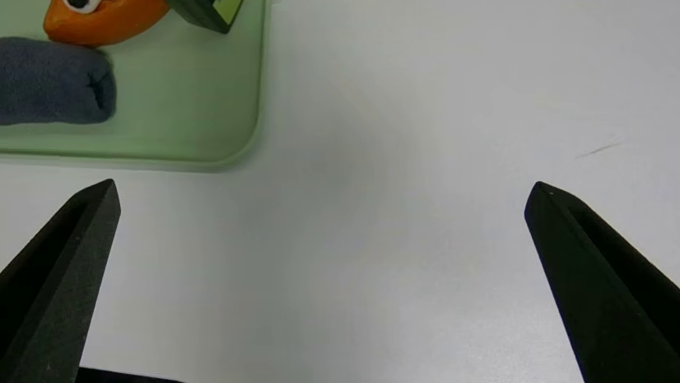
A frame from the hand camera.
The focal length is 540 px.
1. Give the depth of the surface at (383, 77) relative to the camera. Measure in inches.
Approx. 13 in.
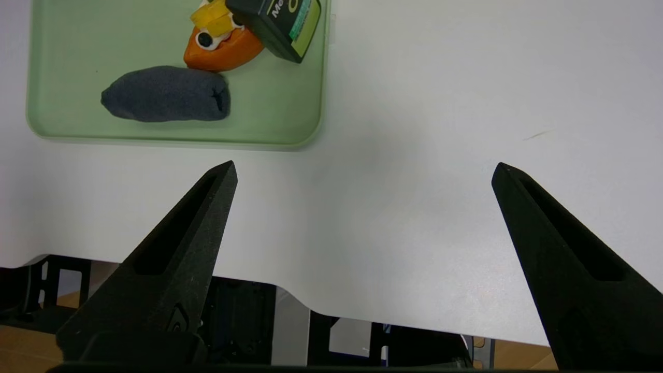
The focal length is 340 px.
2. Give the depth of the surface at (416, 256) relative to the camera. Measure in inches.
Approx. 13 in.
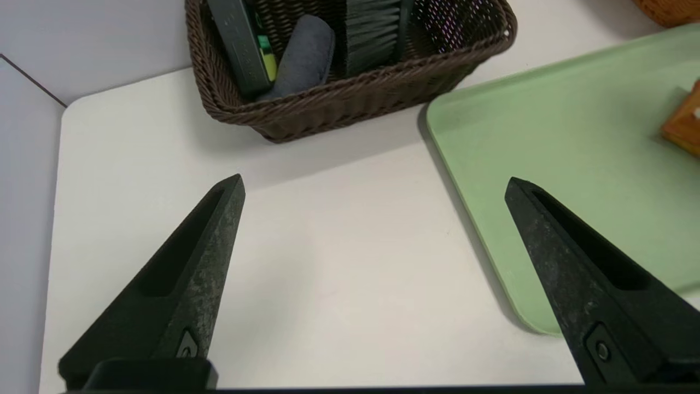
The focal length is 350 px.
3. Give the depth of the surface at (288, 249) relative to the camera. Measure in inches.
Approx. 14 in.
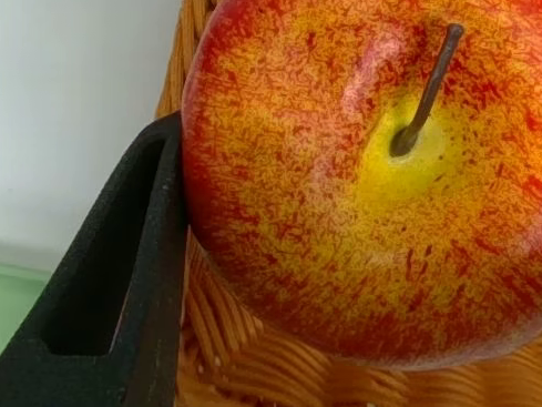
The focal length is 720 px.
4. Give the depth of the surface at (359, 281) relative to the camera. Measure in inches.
Approx. 4 in.
